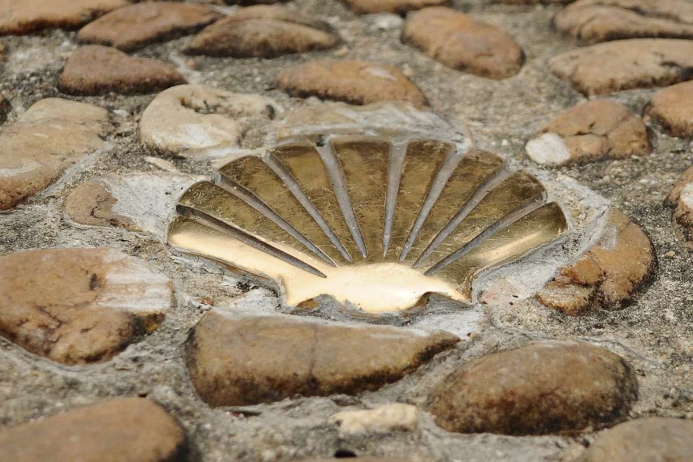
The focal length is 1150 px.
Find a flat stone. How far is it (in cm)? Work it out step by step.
Position in the image: (301, 358)
Endpoints: (187, 361), (457, 340)
Size in the image = √((457 − 187)² + (361 − 340)²) = 271 px
Real size ≈ 10.3 cm
Distance = focal length × real size ÷ size in the image = 1150 × 10.3 ÷ 271 = 43.7 cm
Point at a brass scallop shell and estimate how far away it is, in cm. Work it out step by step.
Position in the image: (368, 218)
Endpoints: (171, 224), (565, 218)
Size in the image = √((565 − 171)² + (224 − 218)²) = 394 px
Real size ≈ 17.6 cm
Distance = focal length × real size ÷ size in the image = 1150 × 17.6 ÷ 394 = 51.4 cm
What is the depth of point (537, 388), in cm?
42.5
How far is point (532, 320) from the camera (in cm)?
47.5
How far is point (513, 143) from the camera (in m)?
0.590
